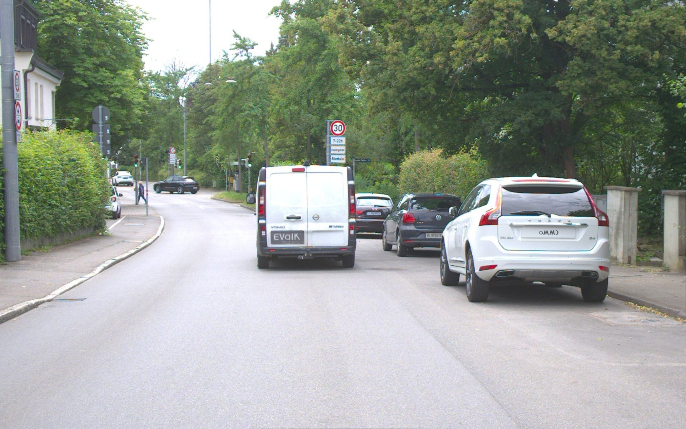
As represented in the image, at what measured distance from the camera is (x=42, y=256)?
25.5m

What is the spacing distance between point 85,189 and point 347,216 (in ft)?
40.5

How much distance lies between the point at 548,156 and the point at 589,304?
17.3 metres

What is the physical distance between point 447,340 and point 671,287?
19.9 feet

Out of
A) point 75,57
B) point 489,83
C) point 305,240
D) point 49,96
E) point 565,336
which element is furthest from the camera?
point 75,57

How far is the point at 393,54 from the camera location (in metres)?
27.8

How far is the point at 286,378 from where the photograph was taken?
32.8ft

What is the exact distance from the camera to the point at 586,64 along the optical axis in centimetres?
2585

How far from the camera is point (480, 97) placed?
109 feet

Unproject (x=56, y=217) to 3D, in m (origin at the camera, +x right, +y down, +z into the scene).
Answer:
(-6.67, 0.17, 28.76)

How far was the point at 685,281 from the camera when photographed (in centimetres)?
1827

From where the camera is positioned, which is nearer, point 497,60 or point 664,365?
point 664,365

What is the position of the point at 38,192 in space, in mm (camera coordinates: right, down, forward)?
(-6497, -372, 26321)

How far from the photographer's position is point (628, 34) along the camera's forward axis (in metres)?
24.7

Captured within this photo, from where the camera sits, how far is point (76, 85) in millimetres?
61536

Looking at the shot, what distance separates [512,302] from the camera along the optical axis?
640 inches

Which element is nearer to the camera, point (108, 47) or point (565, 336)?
point (565, 336)

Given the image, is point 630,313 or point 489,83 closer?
point 630,313

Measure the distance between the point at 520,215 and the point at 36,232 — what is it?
1409 cm

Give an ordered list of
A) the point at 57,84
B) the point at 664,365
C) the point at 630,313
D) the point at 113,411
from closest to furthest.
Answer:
the point at 113,411
the point at 664,365
the point at 630,313
the point at 57,84

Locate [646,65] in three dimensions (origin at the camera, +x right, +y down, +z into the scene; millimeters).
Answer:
(7011, -3300, 28075)

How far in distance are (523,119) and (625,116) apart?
22.7 feet

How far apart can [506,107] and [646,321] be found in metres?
14.5
